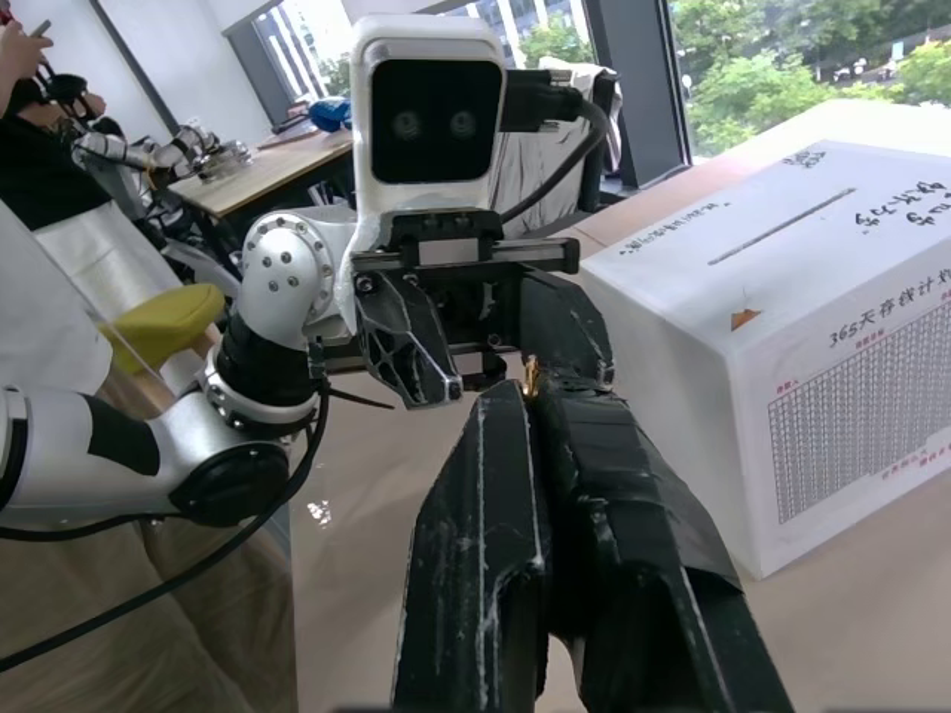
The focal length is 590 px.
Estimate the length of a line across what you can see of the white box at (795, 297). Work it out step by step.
Actual size ≈ 18.5 cm
Edge pixels: (739, 185), (895, 498)
Size in pixels = sqrt((895 - 739)^2 + (498 - 185)^2) = 350 px
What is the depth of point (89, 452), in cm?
29.6
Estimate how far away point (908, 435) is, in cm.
28.2
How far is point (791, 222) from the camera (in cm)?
29.1
